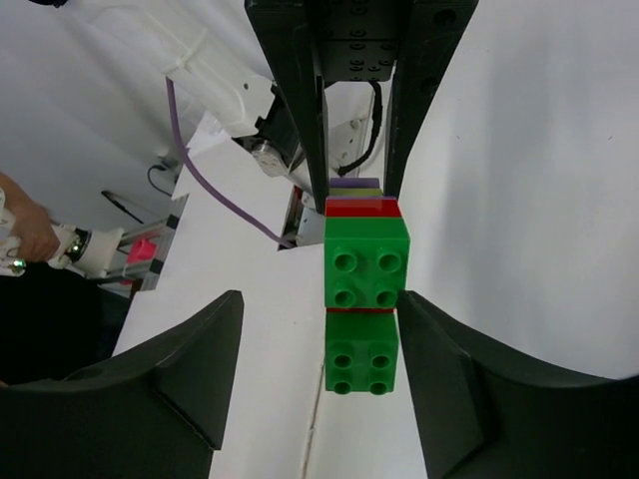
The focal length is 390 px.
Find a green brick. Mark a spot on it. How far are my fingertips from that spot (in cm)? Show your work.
Where the fingertips would meet: at (319, 301), depth ≈ 14.9 cm
Green brick: at (364, 248), depth ≈ 14.8 cm
Ahead = object depth − fingertip depth = 14.8 − 14.9 = -0.1 cm
Right of the fingertips ≈ 1.7 cm
Down from the fingertips ≈ -2.0 cm
Straight-line distance = √(ahead² + right² + down²) = √((-0.1)² + 1.7² + (-2.0)²) = 2.6 cm
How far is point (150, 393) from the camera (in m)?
0.071
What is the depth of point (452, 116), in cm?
47.4
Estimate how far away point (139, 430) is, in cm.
6.7
